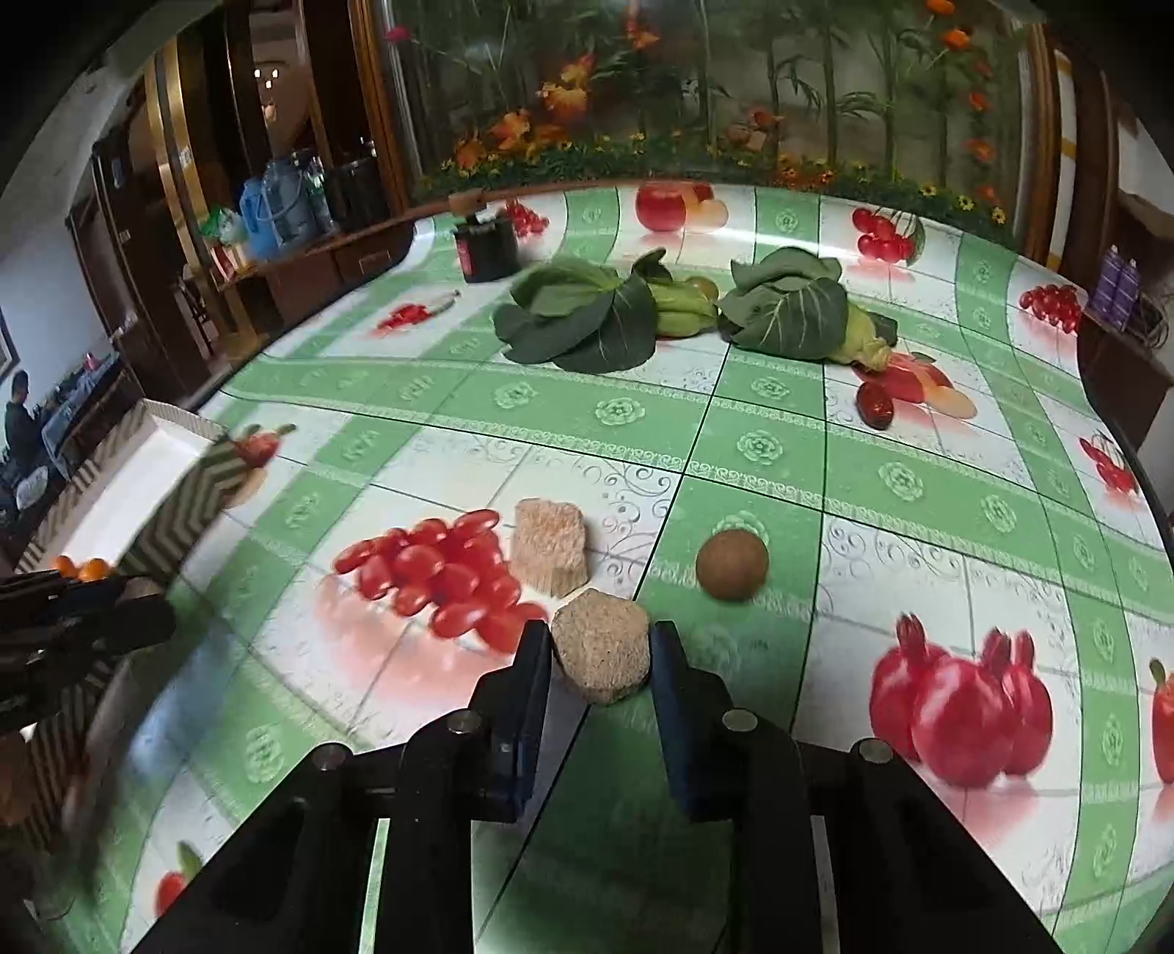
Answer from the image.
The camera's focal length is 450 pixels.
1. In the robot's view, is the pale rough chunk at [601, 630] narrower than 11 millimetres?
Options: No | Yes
No
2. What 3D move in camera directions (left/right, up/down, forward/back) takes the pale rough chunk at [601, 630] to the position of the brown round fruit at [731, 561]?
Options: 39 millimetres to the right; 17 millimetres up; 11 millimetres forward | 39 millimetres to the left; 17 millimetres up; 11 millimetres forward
39 millimetres to the right; 17 millimetres up; 11 millimetres forward
